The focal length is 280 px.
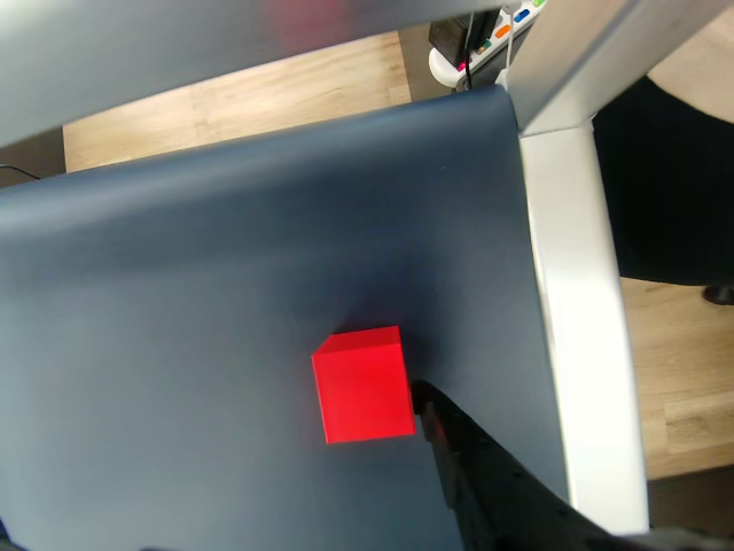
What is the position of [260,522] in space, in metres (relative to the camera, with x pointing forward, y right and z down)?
(0.139, -0.048, 0.122)

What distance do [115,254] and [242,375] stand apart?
8.1 cm

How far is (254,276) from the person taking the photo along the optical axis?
128 millimetres

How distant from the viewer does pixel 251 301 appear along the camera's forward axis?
12.9 cm

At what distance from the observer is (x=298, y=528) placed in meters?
0.138

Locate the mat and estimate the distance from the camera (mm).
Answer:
(229,286), 129 mm

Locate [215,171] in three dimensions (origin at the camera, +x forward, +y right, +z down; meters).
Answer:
(0.123, -0.063, -0.045)

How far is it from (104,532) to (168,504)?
4.4 centimetres

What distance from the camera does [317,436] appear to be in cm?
13.3

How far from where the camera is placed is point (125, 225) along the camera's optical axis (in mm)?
128

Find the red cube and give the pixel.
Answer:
(364, 385)

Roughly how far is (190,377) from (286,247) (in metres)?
0.077

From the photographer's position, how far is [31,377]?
140 millimetres

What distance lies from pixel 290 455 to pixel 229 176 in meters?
0.131

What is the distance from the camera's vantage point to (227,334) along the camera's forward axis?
13.1 centimetres

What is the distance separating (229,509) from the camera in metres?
0.139
